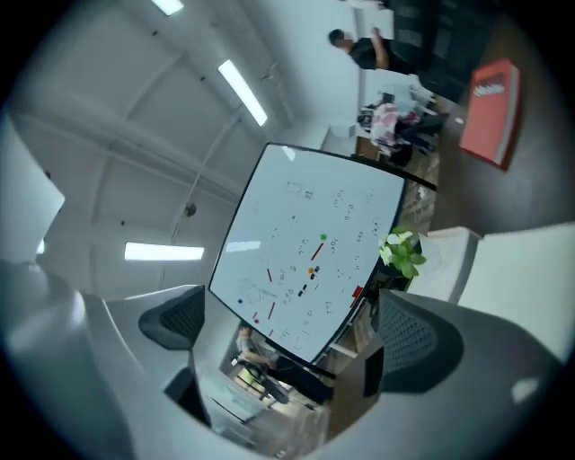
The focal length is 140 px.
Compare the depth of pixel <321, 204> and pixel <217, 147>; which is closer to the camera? pixel <321, 204>
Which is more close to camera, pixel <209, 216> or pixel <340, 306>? pixel <340, 306>
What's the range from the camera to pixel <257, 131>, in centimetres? 284.1
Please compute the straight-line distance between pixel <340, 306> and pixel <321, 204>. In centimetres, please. 56.0
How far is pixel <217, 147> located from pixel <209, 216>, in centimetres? 150.6
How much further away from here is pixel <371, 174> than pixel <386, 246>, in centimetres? 38.0
